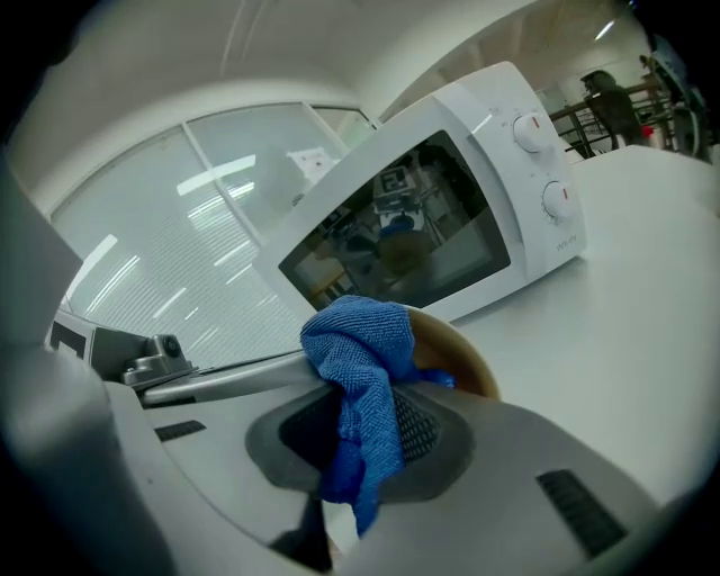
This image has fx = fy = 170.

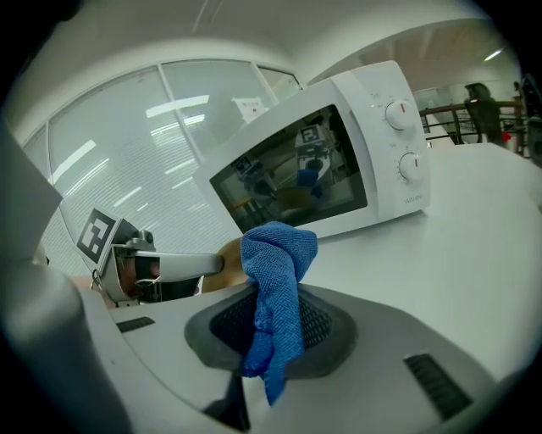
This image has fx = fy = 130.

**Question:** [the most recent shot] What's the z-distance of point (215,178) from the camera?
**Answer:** Around 242 millimeters.

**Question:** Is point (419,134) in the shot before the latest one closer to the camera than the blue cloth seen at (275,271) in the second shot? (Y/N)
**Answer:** N.

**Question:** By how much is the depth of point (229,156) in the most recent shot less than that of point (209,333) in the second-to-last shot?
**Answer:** 354 millimeters.

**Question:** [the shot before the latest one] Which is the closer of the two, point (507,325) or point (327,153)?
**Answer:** Point (507,325).

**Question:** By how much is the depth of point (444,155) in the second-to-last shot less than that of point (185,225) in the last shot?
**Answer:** 571 millimeters.

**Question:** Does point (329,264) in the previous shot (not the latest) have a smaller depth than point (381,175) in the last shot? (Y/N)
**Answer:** N.

